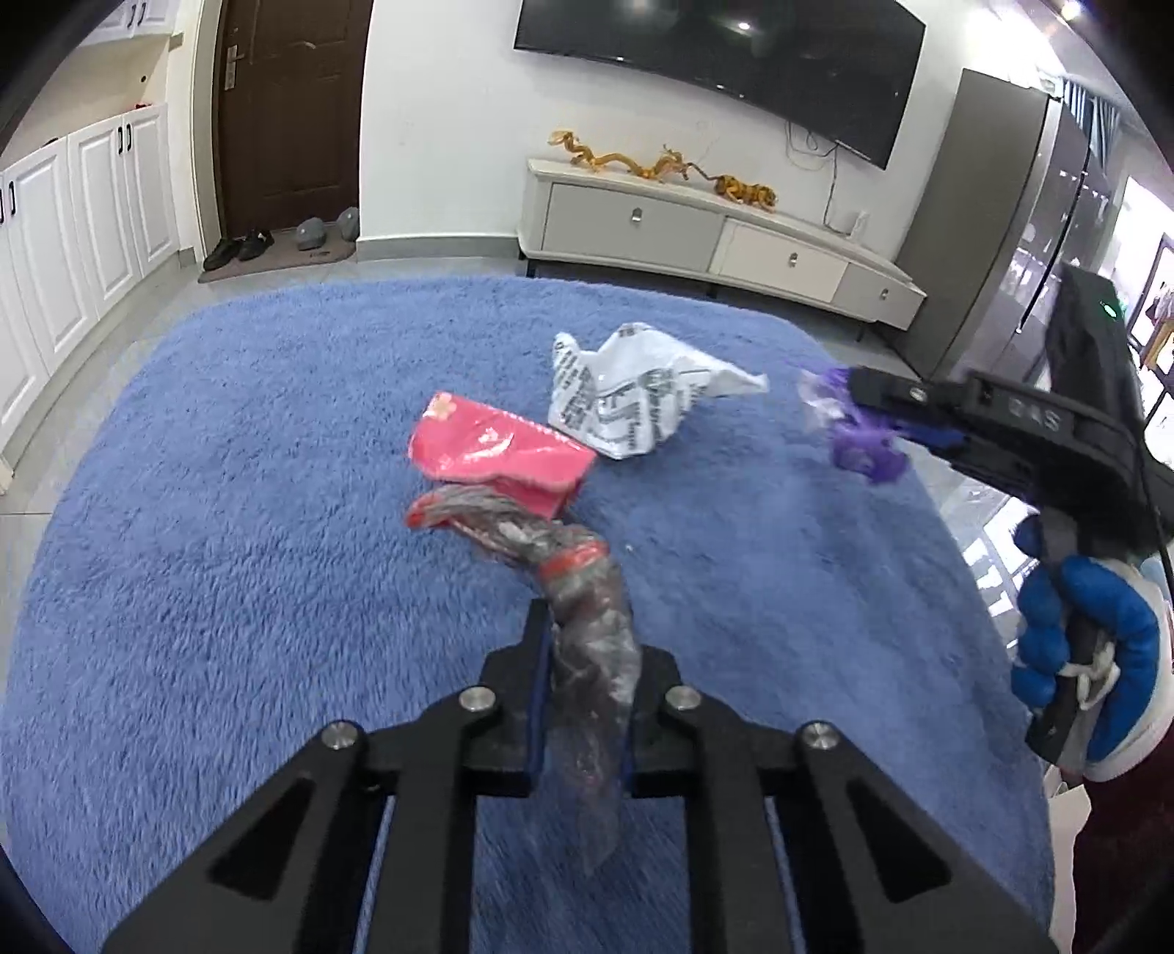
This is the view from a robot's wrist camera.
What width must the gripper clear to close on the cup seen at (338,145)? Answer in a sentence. I can't see the cup here.
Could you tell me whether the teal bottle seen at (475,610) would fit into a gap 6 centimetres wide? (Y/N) I can't spot any teal bottle.
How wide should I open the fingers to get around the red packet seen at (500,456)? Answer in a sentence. Width-wise, the red packet seen at (500,456) comes in at 2.8 centimetres.
